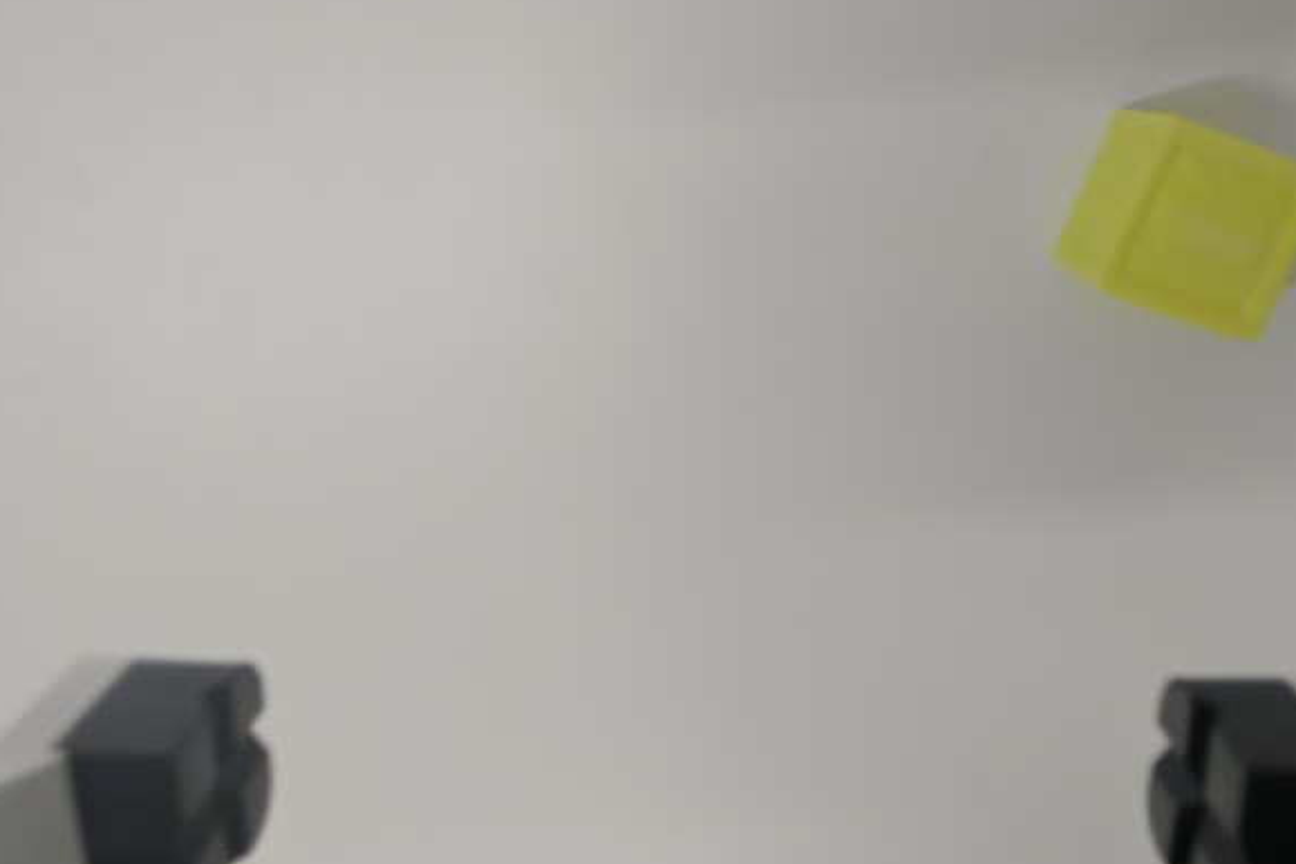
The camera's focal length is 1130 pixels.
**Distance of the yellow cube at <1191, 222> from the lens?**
13.4 inches.

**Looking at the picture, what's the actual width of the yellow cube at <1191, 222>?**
2.6 inches.

